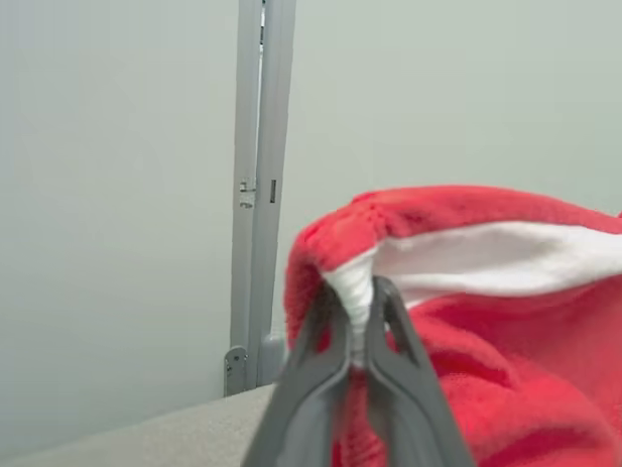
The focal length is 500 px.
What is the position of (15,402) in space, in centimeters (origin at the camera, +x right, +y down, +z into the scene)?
(-38.1, 21.9, 63.2)

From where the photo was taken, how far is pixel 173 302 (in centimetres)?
69.6

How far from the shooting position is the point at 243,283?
0.745 metres

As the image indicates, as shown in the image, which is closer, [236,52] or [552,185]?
[236,52]

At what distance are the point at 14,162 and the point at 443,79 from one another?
0.606 meters

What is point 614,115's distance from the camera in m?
1.019

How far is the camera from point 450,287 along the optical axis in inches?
4.61

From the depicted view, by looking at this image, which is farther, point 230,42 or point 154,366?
point 154,366

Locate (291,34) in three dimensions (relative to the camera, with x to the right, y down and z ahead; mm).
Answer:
(-23, -254, 646)

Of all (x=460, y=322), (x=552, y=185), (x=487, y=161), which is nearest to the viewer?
(x=460, y=322)

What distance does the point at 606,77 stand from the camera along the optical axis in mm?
964

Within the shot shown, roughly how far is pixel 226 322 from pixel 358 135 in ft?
1.139

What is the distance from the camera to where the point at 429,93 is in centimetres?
78.5

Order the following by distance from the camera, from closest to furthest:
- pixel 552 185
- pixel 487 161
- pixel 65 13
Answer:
pixel 65 13
pixel 487 161
pixel 552 185

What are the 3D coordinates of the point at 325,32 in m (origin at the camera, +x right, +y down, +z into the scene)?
(0.020, -0.267, 0.668)

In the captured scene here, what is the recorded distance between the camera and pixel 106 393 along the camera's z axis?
0.692 metres

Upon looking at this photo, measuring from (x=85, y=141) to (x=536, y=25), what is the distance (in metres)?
0.739

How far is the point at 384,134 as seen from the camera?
2.531ft

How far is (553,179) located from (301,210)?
583mm

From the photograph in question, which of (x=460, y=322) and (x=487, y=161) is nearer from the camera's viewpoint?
(x=460, y=322)

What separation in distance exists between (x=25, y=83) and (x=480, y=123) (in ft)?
2.226

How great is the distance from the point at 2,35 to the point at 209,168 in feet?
0.833

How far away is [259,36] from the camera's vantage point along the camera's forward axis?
623 millimetres
